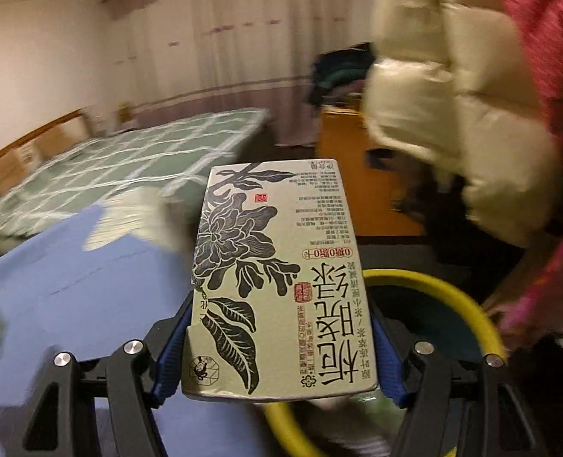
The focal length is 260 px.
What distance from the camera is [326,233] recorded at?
114 mm

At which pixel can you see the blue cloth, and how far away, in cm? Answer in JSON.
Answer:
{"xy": [67, 292], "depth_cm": 21.9}

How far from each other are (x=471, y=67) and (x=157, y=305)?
0.341m

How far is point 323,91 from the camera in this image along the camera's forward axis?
192.4cm

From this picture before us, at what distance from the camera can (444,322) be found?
247 millimetres

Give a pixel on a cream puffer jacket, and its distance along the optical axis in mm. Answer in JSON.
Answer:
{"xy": [451, 79], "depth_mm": 174}

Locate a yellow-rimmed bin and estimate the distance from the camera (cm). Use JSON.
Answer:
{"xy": [443, 292], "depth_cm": 24.6}

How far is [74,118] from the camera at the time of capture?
79.33 inches

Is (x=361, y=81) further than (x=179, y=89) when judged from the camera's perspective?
No

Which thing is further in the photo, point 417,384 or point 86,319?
point 86,319

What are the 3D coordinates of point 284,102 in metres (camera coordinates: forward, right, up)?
(2.524, 0.034, 1.315)

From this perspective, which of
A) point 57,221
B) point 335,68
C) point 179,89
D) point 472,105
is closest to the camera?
point 472,105

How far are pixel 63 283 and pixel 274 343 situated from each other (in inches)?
11.67

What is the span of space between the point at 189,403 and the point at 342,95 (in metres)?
1.976

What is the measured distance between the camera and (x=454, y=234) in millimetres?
311

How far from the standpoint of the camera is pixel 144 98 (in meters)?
2.639

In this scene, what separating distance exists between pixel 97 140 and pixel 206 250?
282.0 centimetres

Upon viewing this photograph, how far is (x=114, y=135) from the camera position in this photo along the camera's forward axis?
7.401 ft

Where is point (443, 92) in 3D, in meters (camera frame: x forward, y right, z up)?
(0.187, 0.152, 0.128)

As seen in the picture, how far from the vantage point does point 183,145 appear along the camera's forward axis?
1293mm

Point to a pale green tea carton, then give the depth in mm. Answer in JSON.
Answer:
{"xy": [276, 283], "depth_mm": 101}
